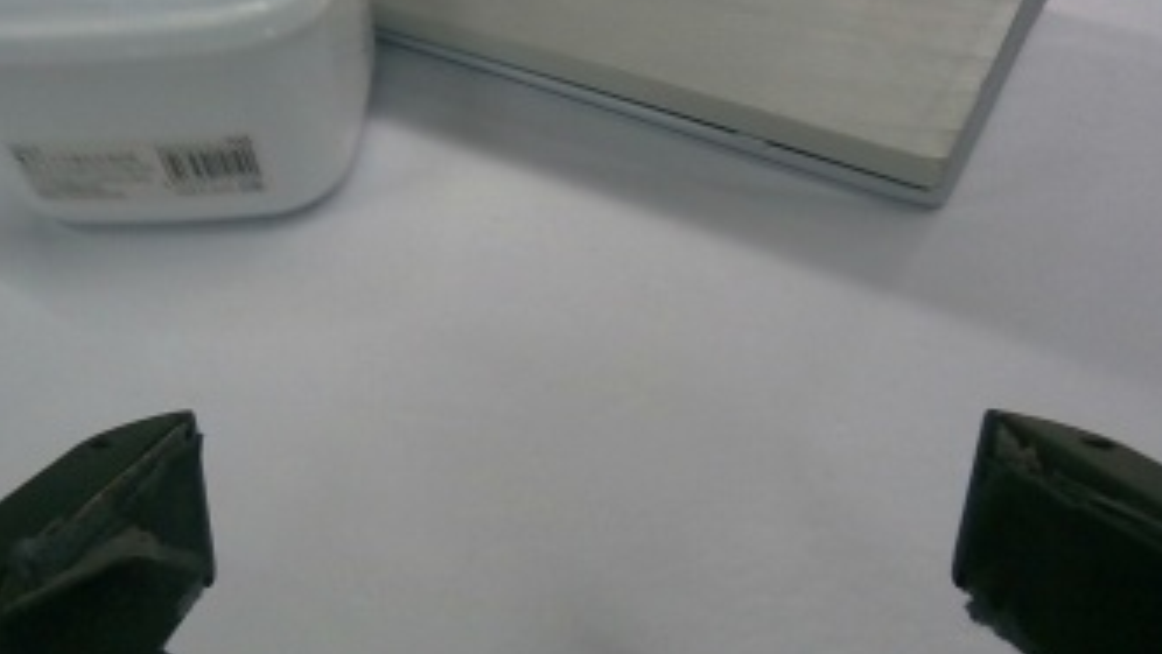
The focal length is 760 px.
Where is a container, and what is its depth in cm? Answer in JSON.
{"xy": [162, 89], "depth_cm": 19.1}
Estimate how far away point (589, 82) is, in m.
0.259
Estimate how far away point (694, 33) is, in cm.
26.7
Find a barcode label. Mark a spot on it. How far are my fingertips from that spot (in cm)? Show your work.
Where the fingertips would meet: pixel (573, 435), depth ≈ 11.2 cm
Barcode label: pixel (211, 166), depth ≈ 21.1 cm
Forward = object depth - fingertip depth = 21.1 - 11.2 = 9.9 cm
Right of the fingertips ≈ -9.3 cm
Down from the fingertips ≈ -6.9 cm
Distance = sqrt(forward^2 + right^2 + down^2) = sqrt(9.9^2 + (-9.3)^2 + (-6.9)^2) = 15.2 cm
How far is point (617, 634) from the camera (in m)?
0.147
